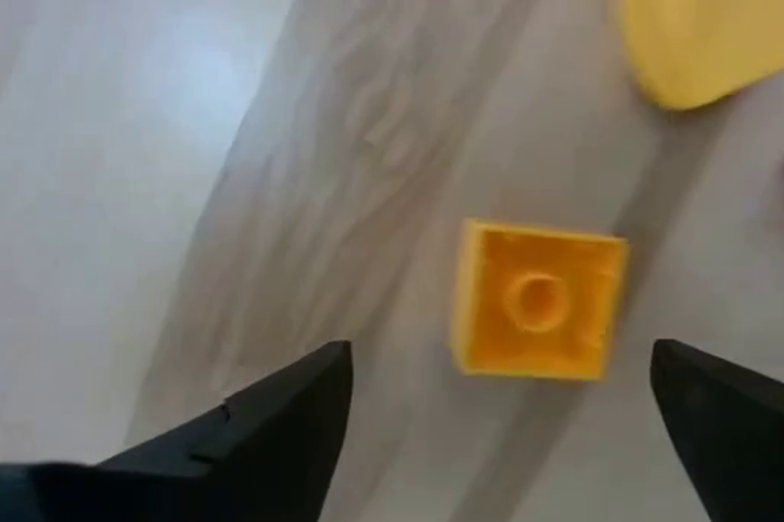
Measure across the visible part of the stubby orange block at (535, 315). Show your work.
Physical span ≈ 3.2 cm
Opposite edges: (529, 375), (546, 230)
Apparent span = sqrt((546 - 529)^2 + (375 - 230)^2) = 146 px
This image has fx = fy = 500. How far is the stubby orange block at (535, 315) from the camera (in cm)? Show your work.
Depth = focal length * physical span / apparent span = 500 * 3.2 / 146 = 11.0 cm
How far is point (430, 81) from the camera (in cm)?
11.4
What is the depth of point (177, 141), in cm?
10.7
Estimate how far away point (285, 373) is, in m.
0.088
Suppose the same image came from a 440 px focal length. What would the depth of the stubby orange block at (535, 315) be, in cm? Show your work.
Depth = focal length * physical span / apparent span = 440 * 3.2 / 146 = 9.6 cm
